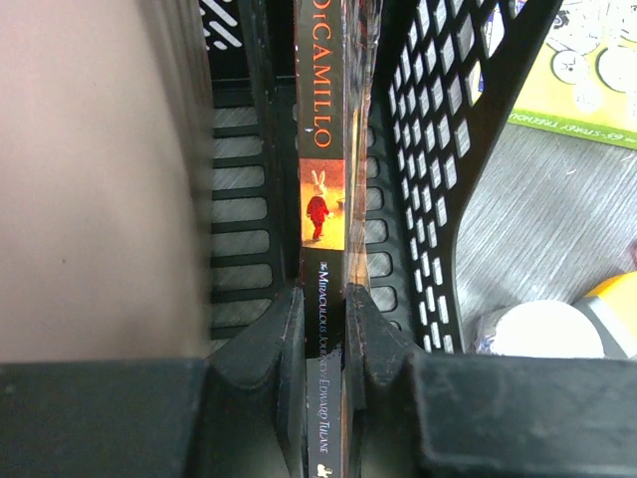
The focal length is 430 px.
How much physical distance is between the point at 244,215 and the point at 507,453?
28.4 centimetres

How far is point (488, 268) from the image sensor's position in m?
0.30

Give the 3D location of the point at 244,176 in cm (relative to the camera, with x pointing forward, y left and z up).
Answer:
(30.9, 5.3, 4.5)

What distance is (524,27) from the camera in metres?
0.13

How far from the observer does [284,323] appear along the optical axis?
104mm

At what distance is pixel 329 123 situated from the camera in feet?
0.36

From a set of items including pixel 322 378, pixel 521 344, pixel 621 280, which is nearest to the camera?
pixel 322 378

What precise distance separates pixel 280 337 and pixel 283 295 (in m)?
0.03

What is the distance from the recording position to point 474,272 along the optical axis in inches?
11.86

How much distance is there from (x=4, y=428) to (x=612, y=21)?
1.375 feet

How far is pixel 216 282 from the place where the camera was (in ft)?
0.96

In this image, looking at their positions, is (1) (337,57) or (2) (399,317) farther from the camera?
(2) (399,317)

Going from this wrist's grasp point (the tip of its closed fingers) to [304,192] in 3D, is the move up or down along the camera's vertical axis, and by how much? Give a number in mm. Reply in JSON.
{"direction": "up", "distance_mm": 31}

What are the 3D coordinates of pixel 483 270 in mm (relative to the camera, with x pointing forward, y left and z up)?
(302, -117, -22)

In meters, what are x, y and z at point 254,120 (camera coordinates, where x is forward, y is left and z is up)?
(0.317, 0.047, 0.087)

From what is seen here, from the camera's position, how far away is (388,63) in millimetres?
296

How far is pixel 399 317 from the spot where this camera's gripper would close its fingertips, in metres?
0.15

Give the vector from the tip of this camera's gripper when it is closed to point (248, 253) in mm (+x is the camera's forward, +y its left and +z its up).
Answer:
(149, 49, 9)

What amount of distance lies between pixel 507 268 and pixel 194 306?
213 mm

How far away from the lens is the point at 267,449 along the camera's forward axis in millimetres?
57

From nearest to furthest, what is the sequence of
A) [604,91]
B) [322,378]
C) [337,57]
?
[337,57] < [322,378] < [604,91]

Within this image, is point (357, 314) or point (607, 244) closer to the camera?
point (357, 314)

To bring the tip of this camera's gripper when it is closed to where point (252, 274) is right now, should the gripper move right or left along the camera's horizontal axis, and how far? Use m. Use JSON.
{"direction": "left", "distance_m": 0.046}

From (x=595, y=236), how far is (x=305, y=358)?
0.933 ft

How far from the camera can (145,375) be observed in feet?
0.11

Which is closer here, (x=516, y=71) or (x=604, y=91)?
(x=516, y=71)

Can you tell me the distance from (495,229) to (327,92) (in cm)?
24.0
